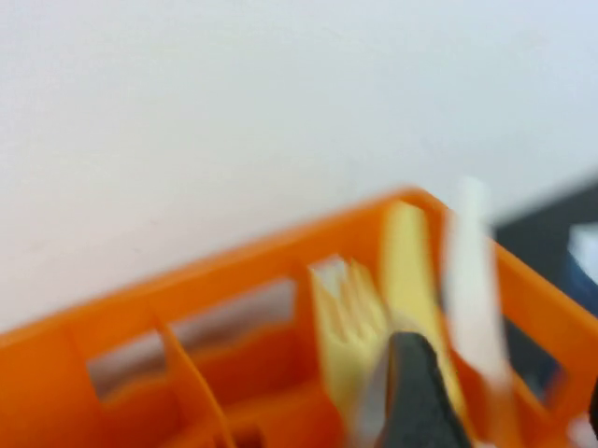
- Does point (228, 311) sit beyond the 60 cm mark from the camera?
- no
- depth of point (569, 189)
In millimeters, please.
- 465 mm
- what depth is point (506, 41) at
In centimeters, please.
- 35.2 cm
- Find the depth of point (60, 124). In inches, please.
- 9.5 in
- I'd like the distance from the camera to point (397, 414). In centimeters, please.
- 8.1 cm
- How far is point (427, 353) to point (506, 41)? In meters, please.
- 0.309 m
